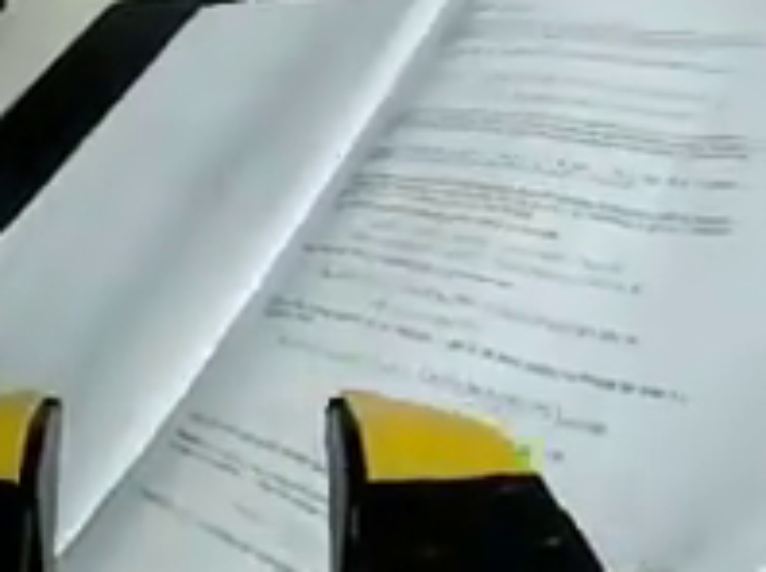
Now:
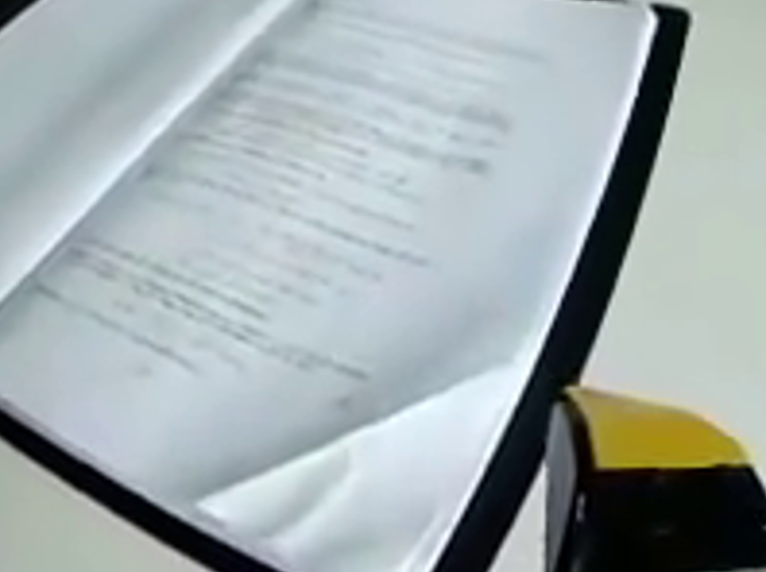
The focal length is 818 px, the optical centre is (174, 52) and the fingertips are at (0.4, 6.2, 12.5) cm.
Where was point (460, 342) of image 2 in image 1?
[736, 502]
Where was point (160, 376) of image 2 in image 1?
out of view
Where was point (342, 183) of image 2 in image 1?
[533, 289]
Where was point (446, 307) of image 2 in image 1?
[711, 448]
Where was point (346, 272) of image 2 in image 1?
[554, 427]
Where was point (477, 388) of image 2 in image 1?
out of view
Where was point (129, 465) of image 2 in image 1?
out of view
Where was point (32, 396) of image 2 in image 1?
out of view
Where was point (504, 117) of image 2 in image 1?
[733, 140]
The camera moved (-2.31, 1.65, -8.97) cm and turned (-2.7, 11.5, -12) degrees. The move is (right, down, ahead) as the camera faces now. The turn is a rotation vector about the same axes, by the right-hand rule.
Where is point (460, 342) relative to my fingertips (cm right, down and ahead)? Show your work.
In image 1: (736, 502)
Lens distortion: too large to triangulate
Depth by eye ≈ 23.1 cm
Right of the camera ≈ 8.8 cm
Down from the camera ≈ 9.0 cm
From the fingertips = (right, down, depth) - fingertips = (8.8, 9.0, 23.1) - (0.4, 6.2, 12.5) = (8.4, 2.8, 10.6) cm
If I closed now, would that point be between the fingertips? no
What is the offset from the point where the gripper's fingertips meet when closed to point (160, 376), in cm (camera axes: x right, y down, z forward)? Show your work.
In image 1: out of view, so can't triangulate
Depth by eye ≈ 25.2 cm
Right of the camera ≈ -0.5 cm
Down from the camera ≈ 10.6 cm
From the fingertips = (right, down, depth) - fingertips = (-0.5, 10.6, 25.2) - (0.4, 6.2, 12.5) = (-0.9, 4.4, 12.7) cm
If I closed now, would that point be between the fingertips? no
